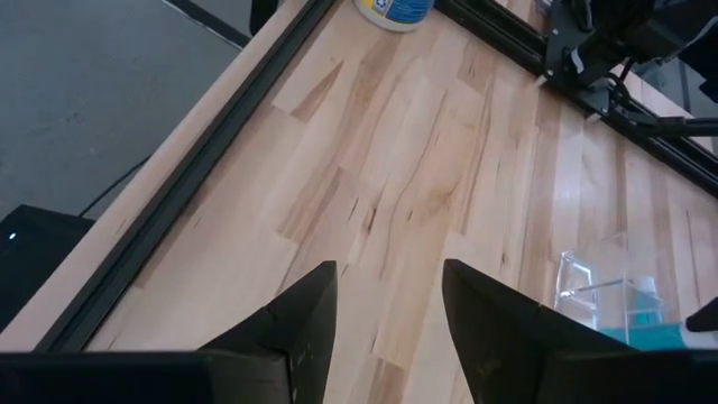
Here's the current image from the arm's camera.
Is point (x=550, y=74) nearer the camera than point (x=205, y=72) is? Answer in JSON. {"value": true}
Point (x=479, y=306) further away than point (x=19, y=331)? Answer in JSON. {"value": false}
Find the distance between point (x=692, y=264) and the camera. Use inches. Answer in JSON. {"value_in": 20.4}
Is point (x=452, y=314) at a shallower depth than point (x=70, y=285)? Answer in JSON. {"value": true}
